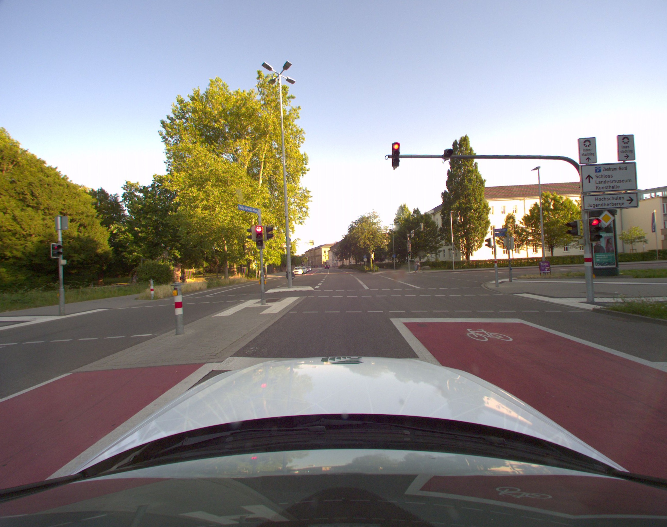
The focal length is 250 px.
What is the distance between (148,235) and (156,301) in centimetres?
3194

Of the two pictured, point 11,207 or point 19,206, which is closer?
point 11,207

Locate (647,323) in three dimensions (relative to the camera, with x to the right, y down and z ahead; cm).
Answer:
(756, 149, 610)

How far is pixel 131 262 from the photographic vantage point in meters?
40.2

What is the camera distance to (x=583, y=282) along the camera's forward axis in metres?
14.3

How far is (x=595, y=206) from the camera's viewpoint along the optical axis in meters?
8.80

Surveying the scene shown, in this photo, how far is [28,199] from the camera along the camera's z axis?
26.0m

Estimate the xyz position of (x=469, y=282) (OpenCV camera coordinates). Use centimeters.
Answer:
(984, 151, 1864)

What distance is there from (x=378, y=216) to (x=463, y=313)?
36989 mm

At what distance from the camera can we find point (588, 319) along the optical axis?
258 inches

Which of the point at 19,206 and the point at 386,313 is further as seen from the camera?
the point at 19,206

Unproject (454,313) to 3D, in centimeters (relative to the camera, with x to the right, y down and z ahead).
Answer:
(353, 153, 756)

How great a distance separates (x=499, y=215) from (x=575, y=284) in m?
43.8

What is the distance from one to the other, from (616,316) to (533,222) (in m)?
42.3

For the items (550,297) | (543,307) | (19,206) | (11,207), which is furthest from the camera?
(19,206)

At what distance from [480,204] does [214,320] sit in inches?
1600

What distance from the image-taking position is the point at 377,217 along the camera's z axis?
139 feet

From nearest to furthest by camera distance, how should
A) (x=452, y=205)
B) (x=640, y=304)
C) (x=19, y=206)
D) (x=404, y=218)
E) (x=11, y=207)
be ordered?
(x=640, y=304)
(x=11, y=207)
(x=19, y=206)
(x=452, y=205)
(x=404, y=218)

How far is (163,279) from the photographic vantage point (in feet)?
101

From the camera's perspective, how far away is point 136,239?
4173 cm

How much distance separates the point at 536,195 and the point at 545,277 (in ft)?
141

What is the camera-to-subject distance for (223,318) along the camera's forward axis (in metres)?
7.75

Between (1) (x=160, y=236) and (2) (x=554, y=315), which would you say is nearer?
(2) (x=554, y=315)
